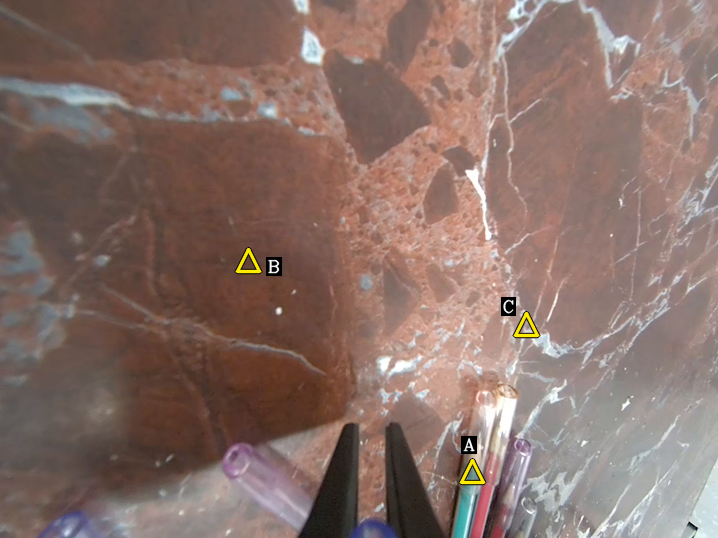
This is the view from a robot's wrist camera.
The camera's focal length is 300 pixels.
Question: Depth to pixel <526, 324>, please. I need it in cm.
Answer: 13.7

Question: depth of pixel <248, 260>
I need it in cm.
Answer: 7.8

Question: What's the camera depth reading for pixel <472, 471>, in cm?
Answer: 13.5

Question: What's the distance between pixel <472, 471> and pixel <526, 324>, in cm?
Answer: 6.7

